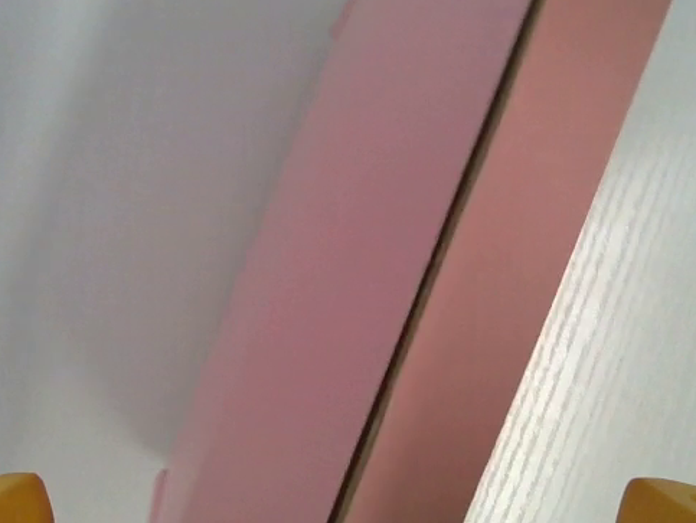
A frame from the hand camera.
**What's the range from the camera to point 152,164?
(A) 19.0 cm
(B) 12.9 cm
(C) 8.8 cm
(D) 6.0 cm**
(A)

**Of the two, point 677,360 and point 26,492, which one is farther back?
(A) point 677,360
(B) point 26,492**
(A)

**Using depth, how far is point 177,149 from point 55,13?
(A) 3.0 cm
(B) 1.5 cm
(C) 6.0 cm**
(C)

**What's the depth of point 55,13 in this frame?
(A) 39.9 cm
(B) 18.9 cm**
(B)

**Along the viewing direction, how far away is point 177,149?
(A) 19.1 cm
(B) 41.3 cm**
(A)

**i need the depth for point 33,375
(A) 28.2 cm
(B) 43.0 cm
(C) 12.2 cm
(D) 18.5 cm**
(D)

**depth of point 116,411
(A) 43.6 cm
(B) 18.7 cm
(C) 28.6 cm**
(B)

